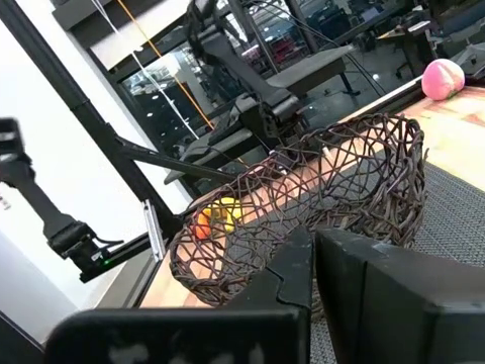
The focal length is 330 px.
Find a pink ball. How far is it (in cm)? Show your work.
Location: (443, 77)
Edge pixels: (428, 65), (455, 93)
Size in pixels = √((455 - 428)² + (93 - 65)²) = 39 px
Actual size ≈ 7.7 cm
Depth = focal length × actual size / size in pixels = 330 × 7.7 / 39 = 65.2 cm
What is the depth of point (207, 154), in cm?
113.1
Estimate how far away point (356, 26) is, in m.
3.61
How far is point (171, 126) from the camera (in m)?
3.80
